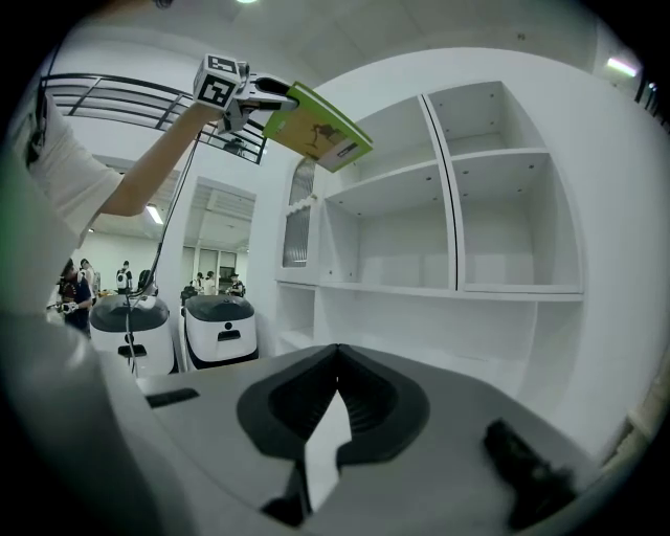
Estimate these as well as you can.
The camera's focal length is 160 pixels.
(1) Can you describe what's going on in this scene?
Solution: In a bright white room, a person in a white top raises an arm with a gripper device that holds a green book near a set of empty white shelves. In the foreground is a grey surface with a dark piece in the middle, and white and dark grey machines stand in the background. A few people can be seen farther back on the left.
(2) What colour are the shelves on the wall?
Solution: White
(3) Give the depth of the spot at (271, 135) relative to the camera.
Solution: 12.1 inches
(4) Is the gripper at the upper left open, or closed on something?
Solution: It is closed on a thin, flat item, holding it by the edge.
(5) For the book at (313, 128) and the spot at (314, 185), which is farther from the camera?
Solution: The spot at (314, 185)
